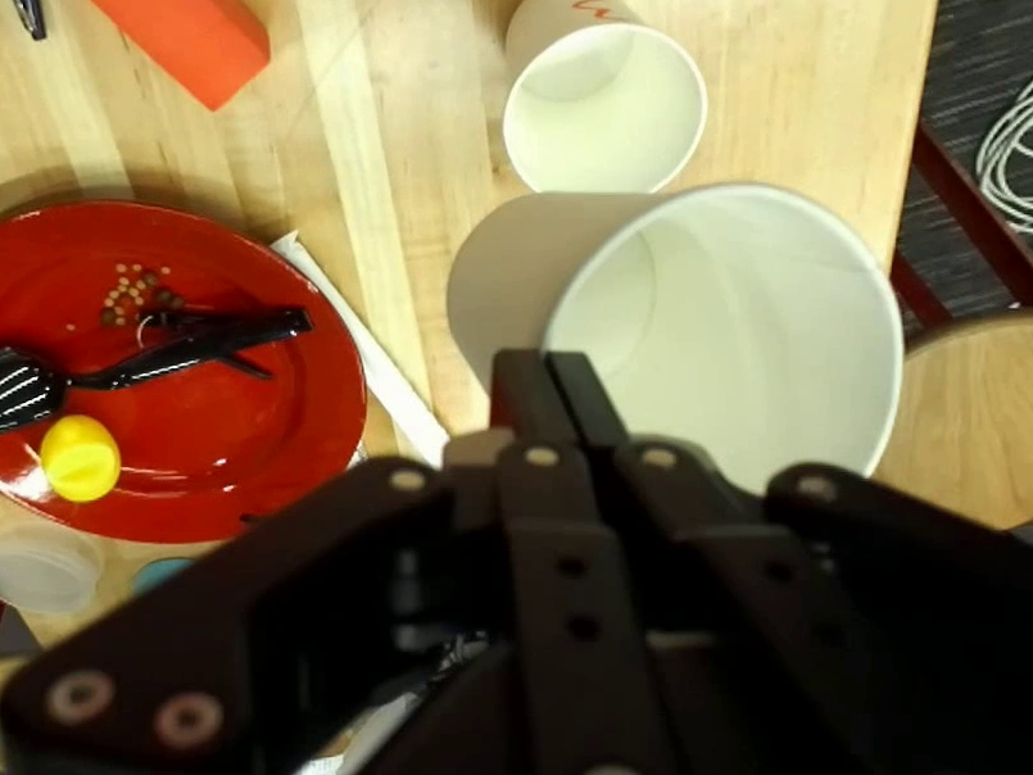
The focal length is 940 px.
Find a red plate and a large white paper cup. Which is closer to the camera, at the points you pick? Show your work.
Red plate: pixel (173, 499), depth ~ 60.6 cm
Large white paper cup: pixel (744, 331), depth ~ 22.5 cm
Comparison: 22.5 < 60.6
Closer to the camera: large white paper cup
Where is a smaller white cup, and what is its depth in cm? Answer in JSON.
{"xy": [610, 102], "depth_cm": 42.8}
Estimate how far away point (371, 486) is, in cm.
11.6
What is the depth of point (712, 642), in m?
0.10
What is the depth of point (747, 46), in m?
0.44
